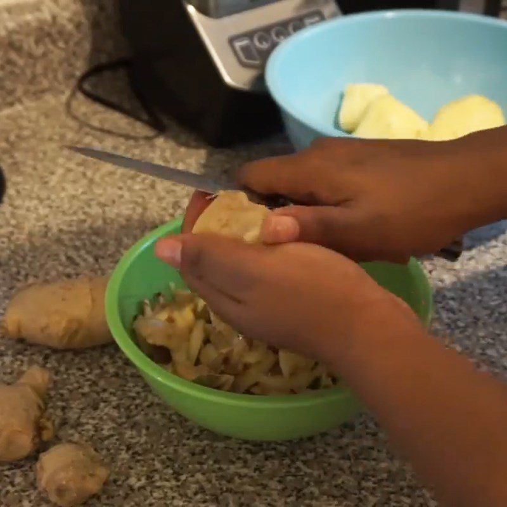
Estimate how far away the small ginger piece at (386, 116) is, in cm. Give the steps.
Edge pixels: (354, 131), (428, 131)
Actual size ≈ 7.1 cm
Size in the image = 428 - 354 = 74 px
Focal length ≈ 710 px
Depth = focal length * actual size / size in the image = 710 * 7.1 / 74 = 68.1 cm
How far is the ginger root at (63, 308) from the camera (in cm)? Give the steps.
Edge pixels: (1, 322), (105, 312)
Actual size ≈ 8.3 cm
Size in the image = sqrt((105 - 1)^2 + (322 - 312)^2) = 104 px
Depth = focal length * actual size / size in the image = 710 * 8.3 / 104 = 56.7 cm
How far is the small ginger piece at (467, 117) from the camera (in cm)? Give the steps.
Edge pixels: (429, 129), (502, 109)
Actual size ≈ 7.2 cm
Size in the image = sqrt((502 - 429)^2 + (129 - 109)^2) = 76 px
Depth = focal length * actual size / size in the image = 710 * 7.2 / 76 = 67.3 cm
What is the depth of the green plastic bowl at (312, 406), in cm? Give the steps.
Edge pixels: (115, 265), (427, 323)
Actual size ≈ 20.6 cm
Size in the image = sqrt((427 - 115)^2 + (323 - 265)^2) = 317 px
Depth = focal length * actual size / size in the image = 710 * 20.6 / 317 = 46.1 cm
